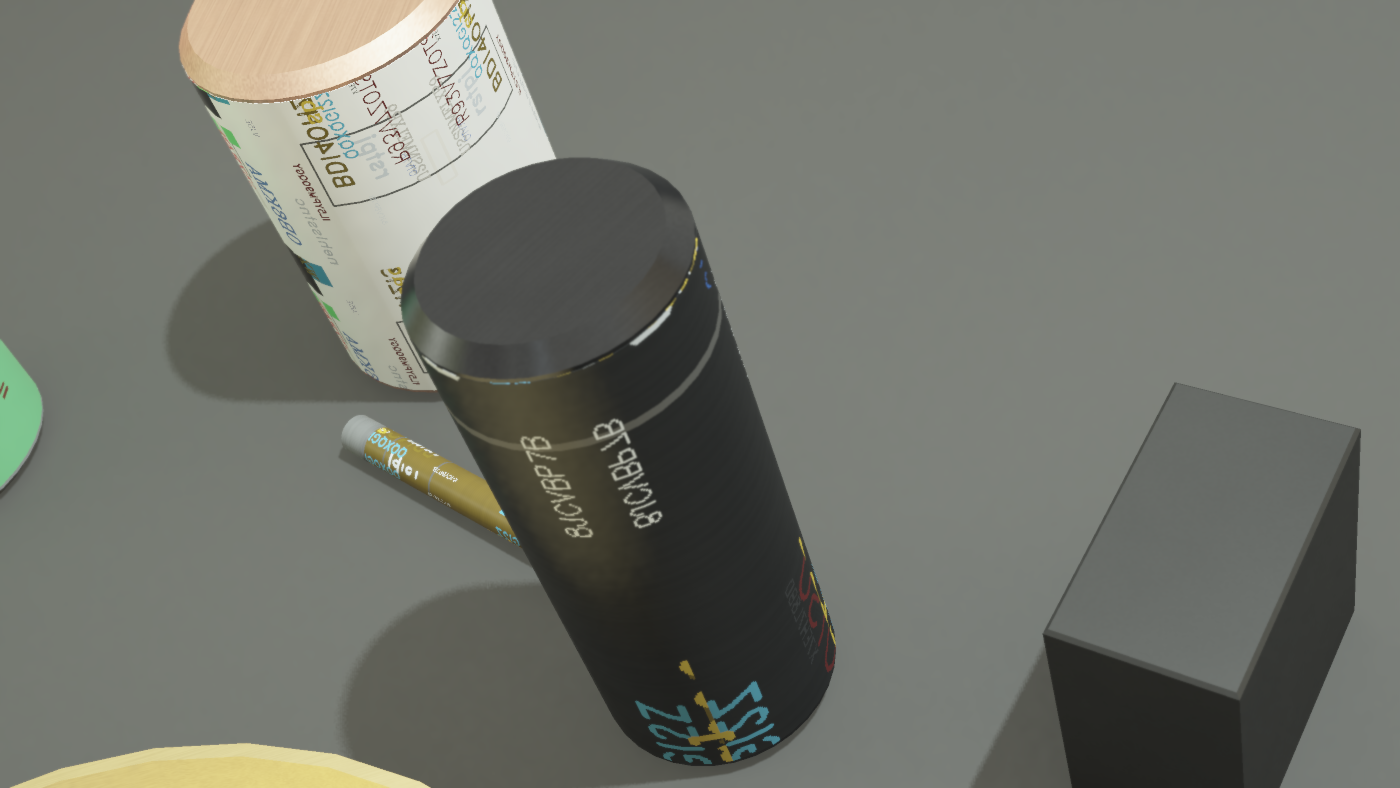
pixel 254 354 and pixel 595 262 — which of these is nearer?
pixel 595 262

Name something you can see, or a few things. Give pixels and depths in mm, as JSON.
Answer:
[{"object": "box", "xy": [1209, 599], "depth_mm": 311}]

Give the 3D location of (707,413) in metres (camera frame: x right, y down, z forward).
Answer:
(0.001, 0.003, 0.313)

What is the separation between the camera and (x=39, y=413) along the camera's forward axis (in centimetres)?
50.9

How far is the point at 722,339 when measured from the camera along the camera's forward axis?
0.31 m

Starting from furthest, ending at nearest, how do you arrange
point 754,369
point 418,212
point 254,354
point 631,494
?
point 254,354, point 754,369, point 418,212, point 631,494

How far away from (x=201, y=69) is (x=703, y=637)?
0.18 meters

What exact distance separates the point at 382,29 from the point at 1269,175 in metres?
0.23

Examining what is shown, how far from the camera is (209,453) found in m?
0.49

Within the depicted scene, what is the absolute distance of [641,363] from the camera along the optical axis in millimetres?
294

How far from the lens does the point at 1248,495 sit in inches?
12.73

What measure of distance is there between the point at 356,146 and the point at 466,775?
0.479 feet

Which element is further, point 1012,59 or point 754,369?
point 1012,59

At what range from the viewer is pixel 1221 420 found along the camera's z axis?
33.6 cm

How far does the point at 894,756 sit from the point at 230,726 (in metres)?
0.16

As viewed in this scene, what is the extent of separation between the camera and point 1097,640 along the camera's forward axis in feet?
1.02

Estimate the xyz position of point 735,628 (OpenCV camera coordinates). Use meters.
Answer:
(0.007, 0.046, 0.349)

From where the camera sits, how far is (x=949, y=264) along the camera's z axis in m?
0.47
